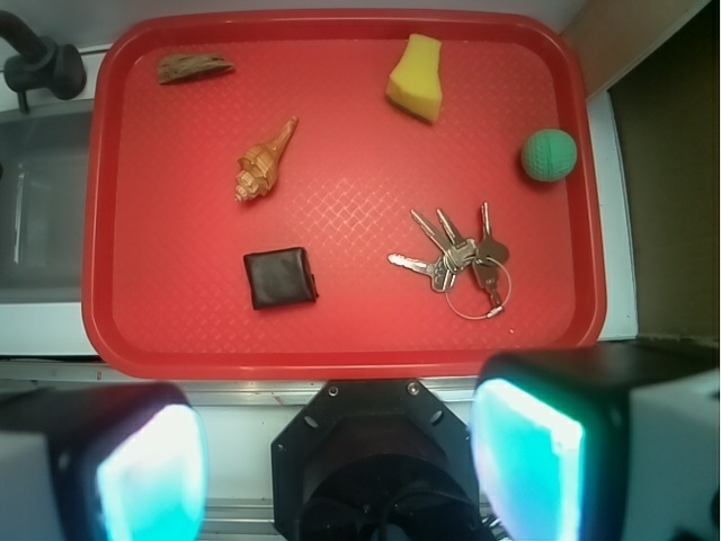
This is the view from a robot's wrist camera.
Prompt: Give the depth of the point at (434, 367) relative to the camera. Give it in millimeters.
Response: 275 mm or so.

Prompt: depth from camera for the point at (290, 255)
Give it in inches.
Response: About 10.8 in from the camera.

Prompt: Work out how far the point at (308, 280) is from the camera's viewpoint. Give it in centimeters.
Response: The camera is 27.5 cm from the point at (308, 280).

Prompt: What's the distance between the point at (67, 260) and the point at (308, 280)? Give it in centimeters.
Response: Best guess: 20.5 cm.

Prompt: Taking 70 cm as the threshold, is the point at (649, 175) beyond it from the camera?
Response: No.

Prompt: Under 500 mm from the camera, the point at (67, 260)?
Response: Yes.

